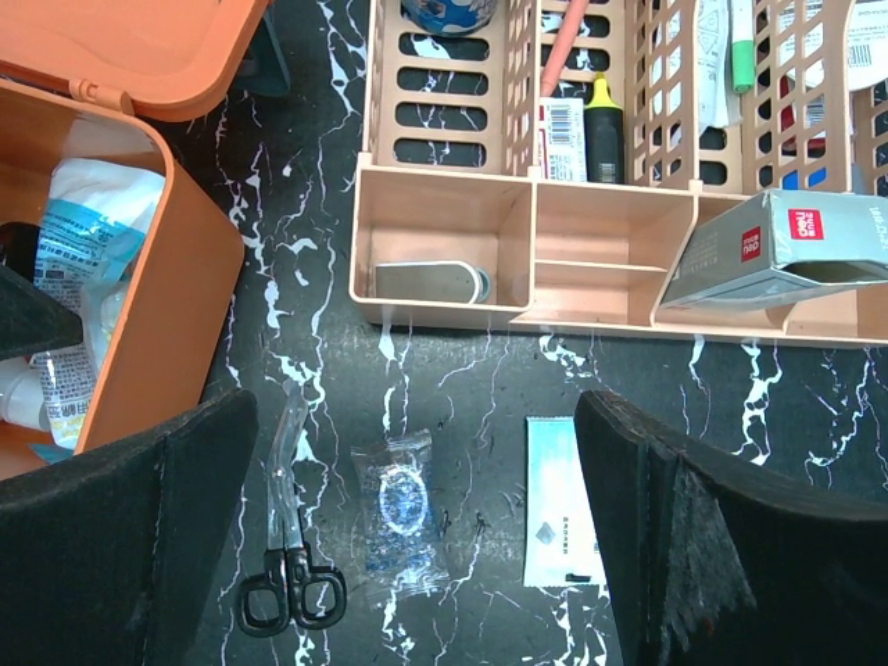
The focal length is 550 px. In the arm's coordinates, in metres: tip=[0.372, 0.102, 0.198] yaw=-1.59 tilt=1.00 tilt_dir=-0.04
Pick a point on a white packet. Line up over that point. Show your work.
White packet: at (103, 201)
Spot straight below the gripper: (414, 401)
Error right in the image ≈ -0.140 m
Error up in the image ≈ 0.087 m
Image right, in the arm's axes = (cos(yaw), sin(yaw)) = (cos(-1.59), sin(-1.59)) = (-0.019, -1.000)
Image up, in the arm's axes = (-sin(yaw), cos(yaw)) = (1.000, -0.019)
Move = error right * image right + error up * image up = -0.140 * (-0.019, -1.000) + 0.087 * (1.000, -0.019) = (0.090, 0.138) m
Target = tip + move = (0.372, 0.102) + (0.090, 0.138) = (0.462, 0.240) m
Length of the move = sqrt(0.090^2 + 0.138^2) = 0.165 m
Already lined up (within 0.02 m)? 0.165 >= 0.02, so no
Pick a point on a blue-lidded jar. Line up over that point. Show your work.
Blue-lidded jar: at (436, 21)
Spot straight below the gripper: (414, 401)
Error right in the image ≈ 0.012 m
Error up in the image ≈ 0.232 m
Image right, in the arm's axes = (cos(yaw), sin(yaw)) = (cos(-1.59), sin(-1.59)) = (-0.019, -1.000)
Image up, in the arm's axes = (-sin(yaw), cos(yaw)) = (1.000, -0.019)
Move = error right * image right + error up * image up = 0.012 * (-0.019, -1.000) + 0.232 * (1.000, -0.019) = (0.232, -0.016) m
Target = tip + move = (0.372, 0.102) + (0.232, -0.016) = (0.604, 0.086) m
Length of the move = sqrt(0.232^2 + (-0.016)^2) = 0.233 m
Already lined up (within 0.02 m)? 0.233 >= 0.02, so no
